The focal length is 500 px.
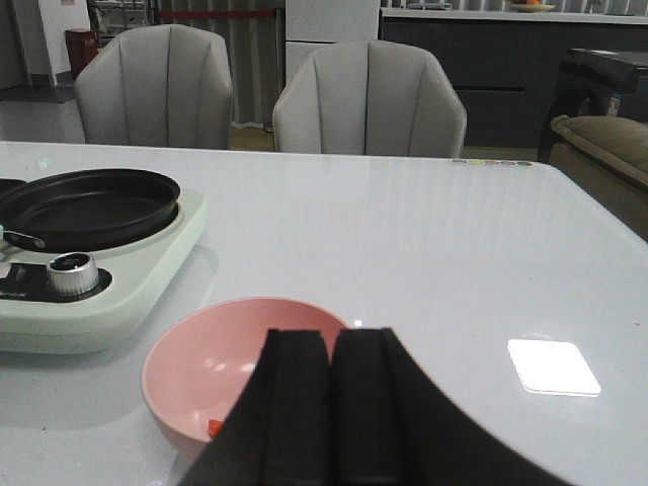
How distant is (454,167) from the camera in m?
0.86

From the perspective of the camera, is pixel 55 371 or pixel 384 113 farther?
pixel 384 113

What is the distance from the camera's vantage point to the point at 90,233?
1.385ft

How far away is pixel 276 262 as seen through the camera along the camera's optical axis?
539 millimetres

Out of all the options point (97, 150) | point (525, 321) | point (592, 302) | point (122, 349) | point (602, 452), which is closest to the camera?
point (602, 452)

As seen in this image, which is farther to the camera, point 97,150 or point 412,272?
point 97,150

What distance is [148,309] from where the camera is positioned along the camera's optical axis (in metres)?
0.39

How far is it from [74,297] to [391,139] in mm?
1065

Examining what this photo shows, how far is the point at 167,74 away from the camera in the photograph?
1598 mm

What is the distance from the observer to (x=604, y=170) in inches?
53.92

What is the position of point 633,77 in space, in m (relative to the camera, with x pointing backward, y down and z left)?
(-1.607, -0.492, -0.998)

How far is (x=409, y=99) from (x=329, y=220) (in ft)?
2.46

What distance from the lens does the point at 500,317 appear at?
45.7cm

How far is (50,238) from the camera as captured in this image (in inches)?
16.48

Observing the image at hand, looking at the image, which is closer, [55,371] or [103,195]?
[55,371]

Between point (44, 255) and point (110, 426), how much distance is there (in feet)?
0.54

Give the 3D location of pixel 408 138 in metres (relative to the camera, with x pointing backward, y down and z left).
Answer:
(-1.301, -0.243, -0.228)

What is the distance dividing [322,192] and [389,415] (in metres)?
0.66

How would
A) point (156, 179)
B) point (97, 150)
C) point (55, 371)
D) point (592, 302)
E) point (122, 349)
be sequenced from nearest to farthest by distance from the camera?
1. point (55, 371)
2. point (122, 349)
3. point (592, 302)
4. point (156, 179)
5. point (97, 150)

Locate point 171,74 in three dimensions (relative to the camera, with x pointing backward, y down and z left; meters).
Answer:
(-1.593, -0.498, 0.475)

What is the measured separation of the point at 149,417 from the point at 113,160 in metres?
0.60

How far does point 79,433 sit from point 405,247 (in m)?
0.38

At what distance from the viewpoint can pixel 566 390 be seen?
1.227ft
